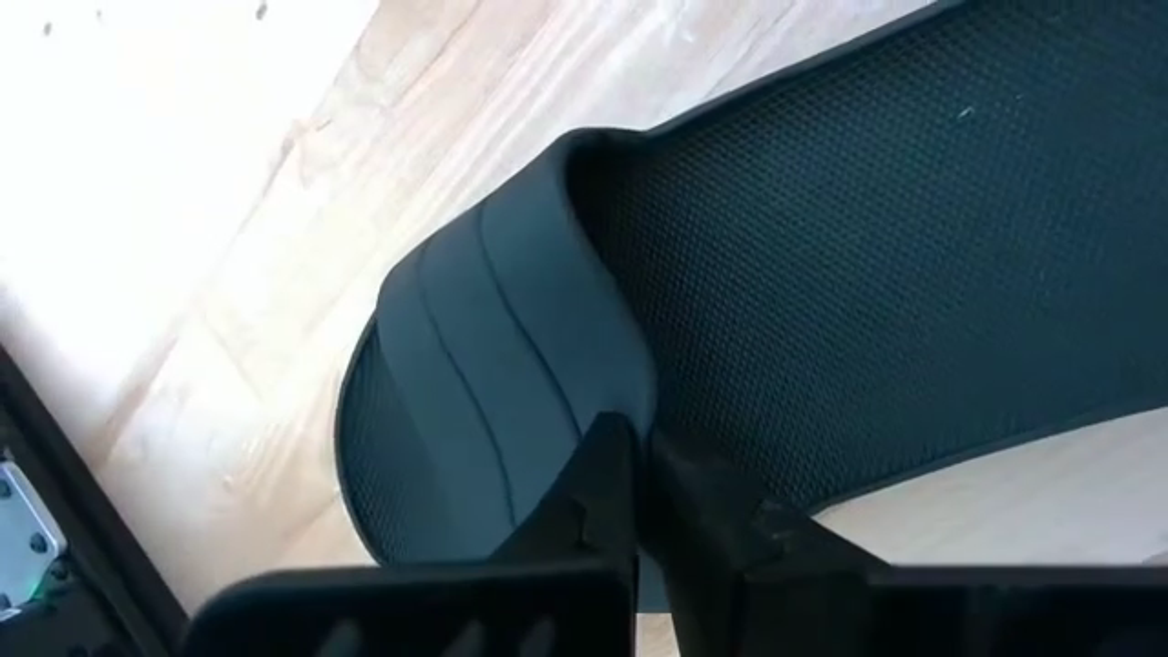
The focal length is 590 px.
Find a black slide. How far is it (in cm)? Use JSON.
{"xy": [833, 274], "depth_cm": 12.5}
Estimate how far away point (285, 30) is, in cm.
18.9
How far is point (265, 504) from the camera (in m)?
0.233
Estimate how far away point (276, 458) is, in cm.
22.6
